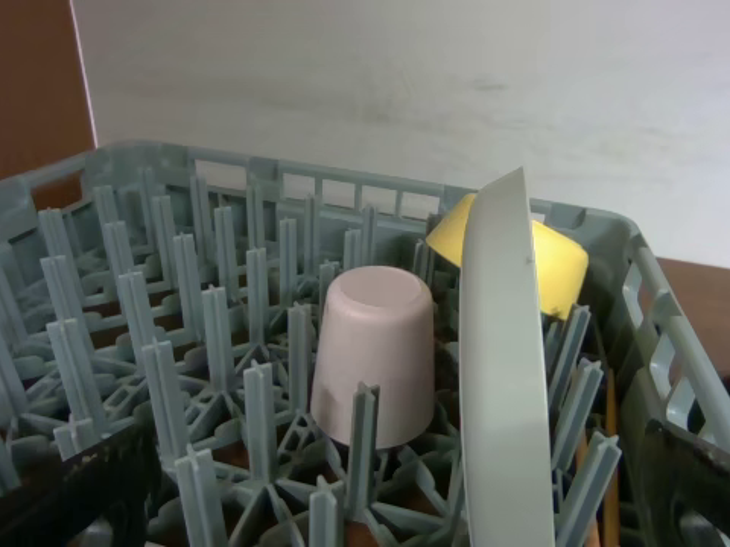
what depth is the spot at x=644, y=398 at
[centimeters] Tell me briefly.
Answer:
28.2 centimeters.
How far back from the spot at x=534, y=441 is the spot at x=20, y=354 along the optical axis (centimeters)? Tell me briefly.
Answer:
Close to 23.6 centimeters.
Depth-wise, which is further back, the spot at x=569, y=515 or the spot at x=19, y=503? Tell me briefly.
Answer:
The spot at x=569, y=515, I'd say.
